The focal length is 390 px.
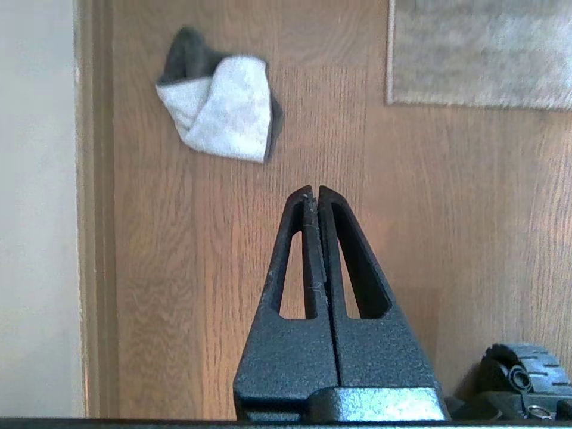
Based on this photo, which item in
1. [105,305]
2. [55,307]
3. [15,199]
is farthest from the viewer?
[105,305]

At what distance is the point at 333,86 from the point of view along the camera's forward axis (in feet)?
1.845

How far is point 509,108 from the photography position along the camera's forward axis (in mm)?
567

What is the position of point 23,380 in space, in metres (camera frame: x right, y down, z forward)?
(-0.279, 0.177, 0.405)

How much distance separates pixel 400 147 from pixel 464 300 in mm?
253

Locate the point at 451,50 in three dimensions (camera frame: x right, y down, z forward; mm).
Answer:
(233, -230, 552)

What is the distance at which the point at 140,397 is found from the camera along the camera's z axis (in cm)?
59.3

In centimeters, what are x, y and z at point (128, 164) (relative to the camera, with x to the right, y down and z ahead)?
(-22.8, -7.2, 56.1)

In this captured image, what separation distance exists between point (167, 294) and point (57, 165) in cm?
23.8

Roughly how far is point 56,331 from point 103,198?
0.181 m

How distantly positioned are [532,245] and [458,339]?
0.181 metres

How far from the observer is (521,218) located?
0.583 metres

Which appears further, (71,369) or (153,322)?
(153,322)

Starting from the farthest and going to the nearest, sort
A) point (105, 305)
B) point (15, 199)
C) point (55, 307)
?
point (105, 305)
point (55, 307)
point (15, 199)

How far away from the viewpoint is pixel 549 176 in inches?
22.75

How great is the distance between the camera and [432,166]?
57.6 cm

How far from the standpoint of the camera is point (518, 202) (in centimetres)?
58.1

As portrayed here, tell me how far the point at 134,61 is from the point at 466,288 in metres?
0.591

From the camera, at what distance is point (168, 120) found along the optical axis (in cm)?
56.0

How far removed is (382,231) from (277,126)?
0.220 m

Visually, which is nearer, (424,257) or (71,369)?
(71,369)

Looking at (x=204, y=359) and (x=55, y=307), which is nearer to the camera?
(x=55, y=307)

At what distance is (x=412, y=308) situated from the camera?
0.594m
